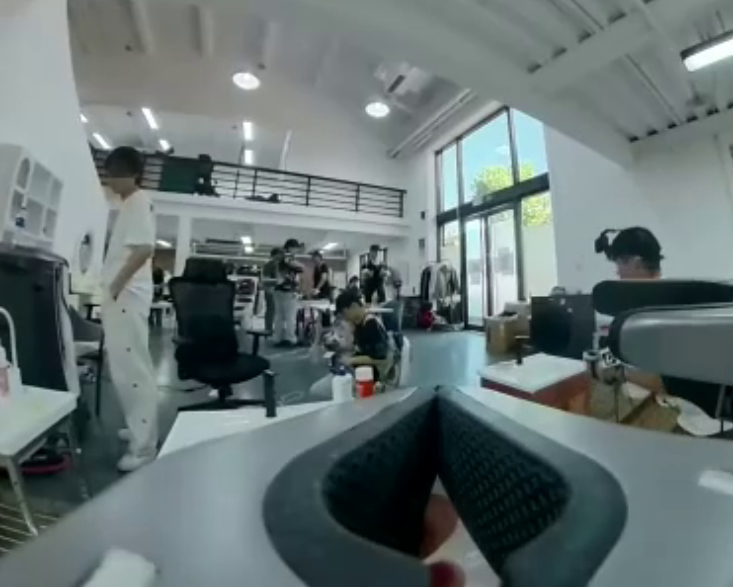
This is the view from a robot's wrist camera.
The camera sees pixel (325, 279) at a depth of 5.77 m.
Checking pixel (281, 0) against pixel (510, 48), the one with less depth is pixel (281, 0).
From the look of it, pixel (599, 36) is 1.06 m from the camera.
